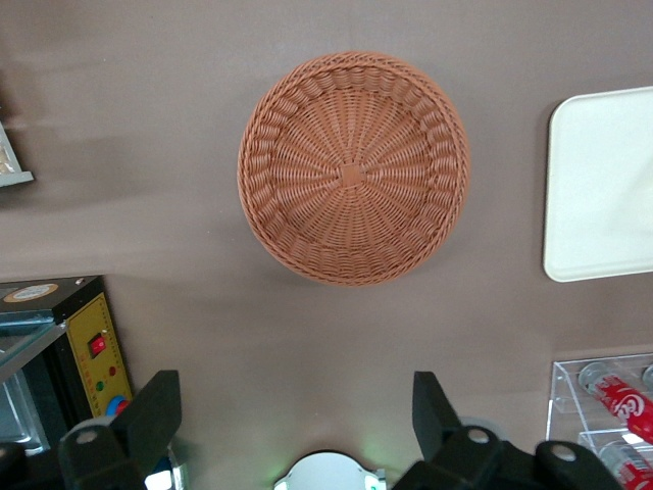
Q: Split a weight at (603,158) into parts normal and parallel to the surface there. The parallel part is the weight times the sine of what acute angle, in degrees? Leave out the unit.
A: 0
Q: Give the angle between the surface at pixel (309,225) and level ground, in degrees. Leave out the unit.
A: 1
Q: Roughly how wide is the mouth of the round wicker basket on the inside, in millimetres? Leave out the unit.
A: 273
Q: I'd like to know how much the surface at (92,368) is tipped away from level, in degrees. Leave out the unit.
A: 88
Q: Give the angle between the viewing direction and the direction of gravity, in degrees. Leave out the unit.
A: 17
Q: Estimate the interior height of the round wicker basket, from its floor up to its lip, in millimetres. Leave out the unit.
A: 47
